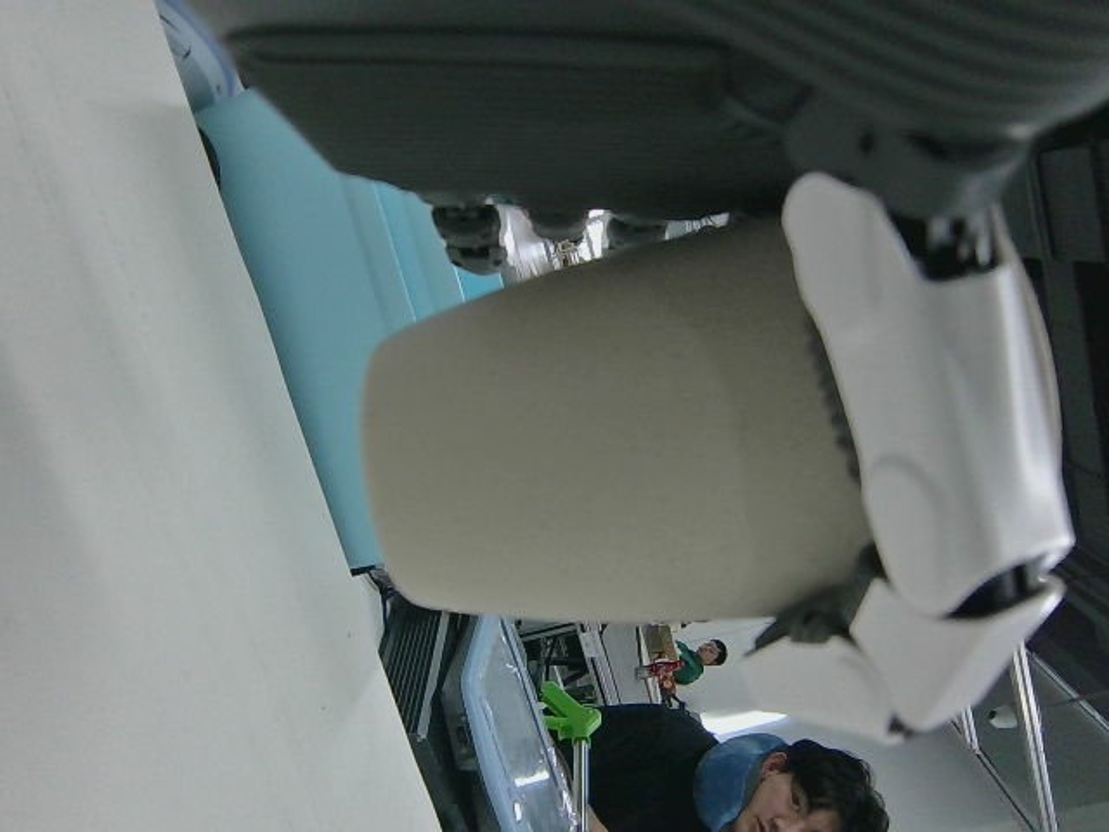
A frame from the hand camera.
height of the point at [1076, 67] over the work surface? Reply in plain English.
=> Its height is 24.1 centimeters.
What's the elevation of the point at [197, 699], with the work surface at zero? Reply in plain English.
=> Its height is 0.0 centimeters.
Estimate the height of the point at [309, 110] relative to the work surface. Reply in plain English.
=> It's 17.9 centimeters up.
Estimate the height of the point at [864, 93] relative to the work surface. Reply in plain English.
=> It's 22.7 centimeters up.
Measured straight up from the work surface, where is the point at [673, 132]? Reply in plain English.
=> Its height is 21.6 centimeters.
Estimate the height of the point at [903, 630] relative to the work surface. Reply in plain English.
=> It's 22.7 centimeters up.
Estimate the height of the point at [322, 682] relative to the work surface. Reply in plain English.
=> It's 0.0 centimeters up.
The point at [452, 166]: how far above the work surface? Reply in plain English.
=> Its height is 19.1 centimeters.
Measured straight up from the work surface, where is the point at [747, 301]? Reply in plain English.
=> It's 22.3 centimeters up.
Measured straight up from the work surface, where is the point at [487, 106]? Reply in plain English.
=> It's 19.7 centimeters up.
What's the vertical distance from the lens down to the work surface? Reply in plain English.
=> The camera is at 20.4 centimeters.
